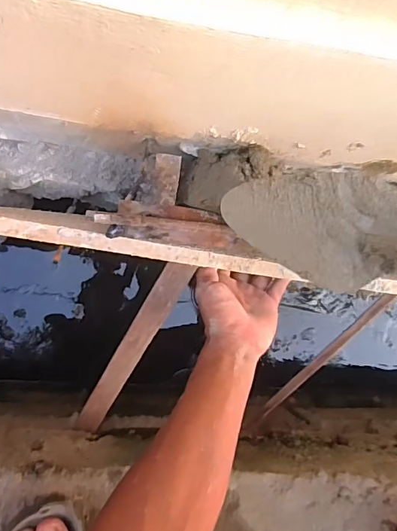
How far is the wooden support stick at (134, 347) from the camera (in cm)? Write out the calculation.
Edges: (183, 265), (83, 431)
Actual size ~ 24.0 cm
Apparent size = sqrt((183 - 83)**2 + (431 - 265)**2) = 194 px
Focal length ~ 440 px
Depth = focal length * actual size / apparent size = 440 * 24.0 / 194 = 54.4 cm
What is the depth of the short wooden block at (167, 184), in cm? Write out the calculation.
Edges: (169, 154), (163, 208)
Actual size ~ 5.2 cm
Apparent size = sqrt((169 - 163)**2 + (208 - 154)**2) = 54 px
Depth = focal length * actual size / apparent size = 440 * 5.2 / 54 = 42.4 cm
